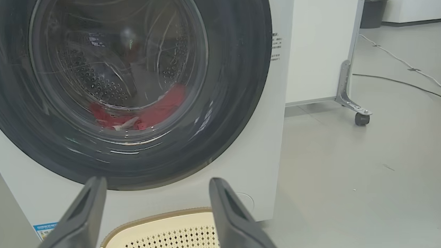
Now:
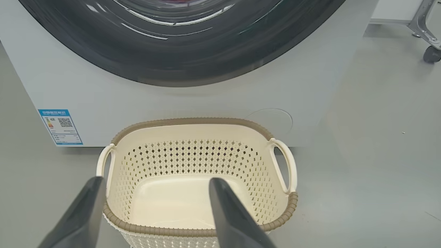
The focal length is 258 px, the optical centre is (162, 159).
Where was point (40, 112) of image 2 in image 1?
[35, 227]
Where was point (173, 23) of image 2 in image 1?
[139, 143]
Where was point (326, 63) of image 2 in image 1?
[263, 152]
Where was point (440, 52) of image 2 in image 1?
[366, 116]
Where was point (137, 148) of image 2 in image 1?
[124, 246]
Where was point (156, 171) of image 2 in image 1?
out of view
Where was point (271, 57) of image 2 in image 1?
[217, 157]
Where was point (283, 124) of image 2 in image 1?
[246, 203]
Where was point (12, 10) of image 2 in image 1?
[12, 151]
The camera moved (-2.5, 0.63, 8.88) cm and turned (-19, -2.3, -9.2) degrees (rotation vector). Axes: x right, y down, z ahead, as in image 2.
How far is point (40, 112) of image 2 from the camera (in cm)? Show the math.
Same point in image 1: (35, 227)
Lens distortion: small
Without the rotation = (35, 227) rotated by (19, 2.3, 9.2) degrees = (48, 120)
Shift in x = 48 - 40 = 8 px, too small to triangulate
Depth by eye ≈ 55.2 cm
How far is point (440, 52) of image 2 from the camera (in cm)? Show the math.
Same point in image 1: (366, 116)
Lens distortion: too large to triangulate
Depth by eye ≈ 80.8 cm
